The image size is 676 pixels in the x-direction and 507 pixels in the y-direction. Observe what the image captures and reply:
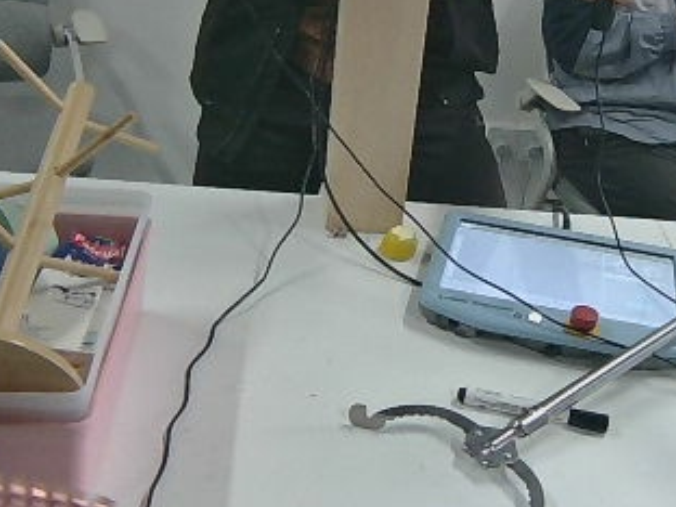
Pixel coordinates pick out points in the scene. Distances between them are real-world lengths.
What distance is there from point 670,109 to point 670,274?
3.317 feet

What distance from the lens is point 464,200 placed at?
4.775ft

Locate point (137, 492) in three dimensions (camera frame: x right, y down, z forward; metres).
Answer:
(-0.156, 0.188, 0.838)

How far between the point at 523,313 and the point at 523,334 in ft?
0.099

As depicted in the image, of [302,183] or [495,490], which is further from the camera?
[302,183]

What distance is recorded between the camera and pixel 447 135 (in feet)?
4.779

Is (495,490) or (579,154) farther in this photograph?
(579,154)

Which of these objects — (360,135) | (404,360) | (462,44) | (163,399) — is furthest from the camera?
(462,44)

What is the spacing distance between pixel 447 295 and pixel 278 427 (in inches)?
9.81

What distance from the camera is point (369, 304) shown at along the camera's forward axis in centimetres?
109.8

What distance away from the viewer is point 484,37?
5.040 ft

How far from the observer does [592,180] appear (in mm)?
2050

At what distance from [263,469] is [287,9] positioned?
750 mm

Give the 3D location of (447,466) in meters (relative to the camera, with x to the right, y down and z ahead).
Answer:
(0.095, 0.184, 0.879)

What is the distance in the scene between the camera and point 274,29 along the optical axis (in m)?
1.416

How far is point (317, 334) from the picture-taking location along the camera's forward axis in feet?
3.424

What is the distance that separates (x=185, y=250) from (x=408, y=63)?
329 mm

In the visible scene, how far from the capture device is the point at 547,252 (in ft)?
3.818

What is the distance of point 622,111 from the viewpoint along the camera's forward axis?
206.8 cm

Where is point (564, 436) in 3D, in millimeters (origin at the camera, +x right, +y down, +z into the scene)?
(208, 169, 923)

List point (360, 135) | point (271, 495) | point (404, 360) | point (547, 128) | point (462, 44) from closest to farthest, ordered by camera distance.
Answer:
1. point (271, 495)
2. point (404, 360)
3. point (360, 135)
4. point (462, 44)
5. point (547, 128)

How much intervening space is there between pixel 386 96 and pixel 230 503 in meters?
0.517

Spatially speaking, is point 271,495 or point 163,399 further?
point 163,399
